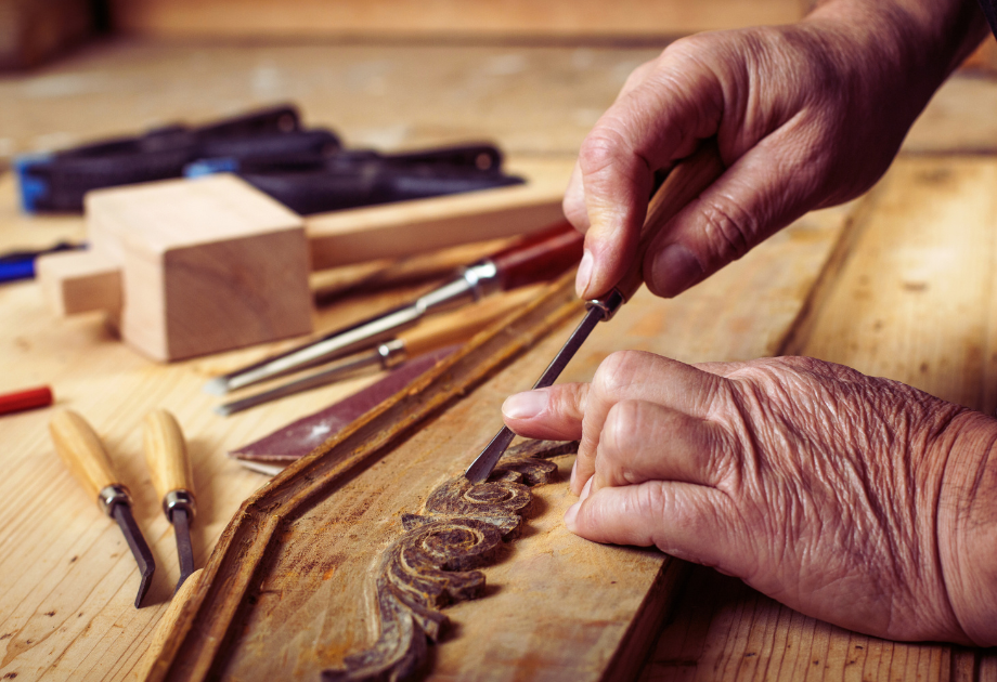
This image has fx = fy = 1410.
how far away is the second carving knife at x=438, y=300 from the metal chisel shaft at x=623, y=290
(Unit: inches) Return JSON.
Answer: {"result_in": 4.7}
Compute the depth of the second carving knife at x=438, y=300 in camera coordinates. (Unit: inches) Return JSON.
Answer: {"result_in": 24.6}
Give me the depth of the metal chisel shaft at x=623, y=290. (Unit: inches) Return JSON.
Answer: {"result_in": 21.0}
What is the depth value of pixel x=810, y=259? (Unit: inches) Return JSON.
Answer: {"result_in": 26.2}
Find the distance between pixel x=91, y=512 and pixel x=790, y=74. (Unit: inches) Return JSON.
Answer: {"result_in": 12.4}
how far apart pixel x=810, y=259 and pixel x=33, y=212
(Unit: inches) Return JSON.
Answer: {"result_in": 17.2}
